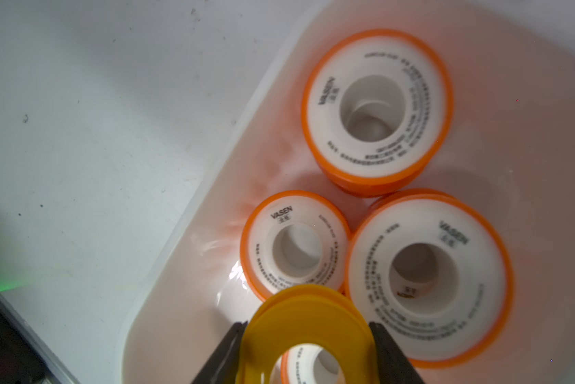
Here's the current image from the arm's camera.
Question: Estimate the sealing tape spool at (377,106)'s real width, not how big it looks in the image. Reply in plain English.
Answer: It's about 6.9cm across.

